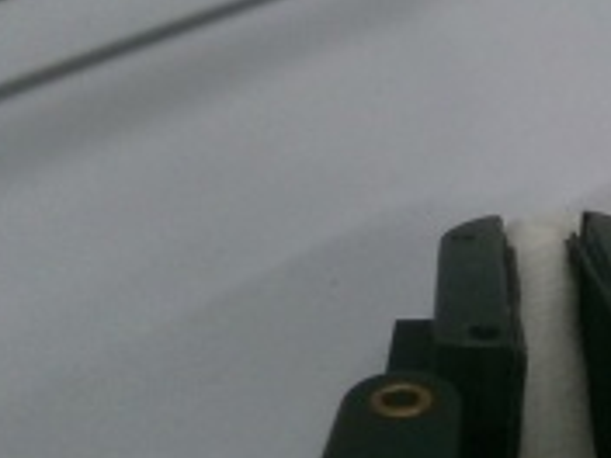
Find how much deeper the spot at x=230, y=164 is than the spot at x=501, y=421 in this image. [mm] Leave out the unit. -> 55
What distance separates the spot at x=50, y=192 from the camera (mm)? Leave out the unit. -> 126
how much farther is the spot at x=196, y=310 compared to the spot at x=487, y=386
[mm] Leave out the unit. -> 44
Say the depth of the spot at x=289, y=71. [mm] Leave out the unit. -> 136
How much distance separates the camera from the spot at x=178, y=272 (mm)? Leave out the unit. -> 119
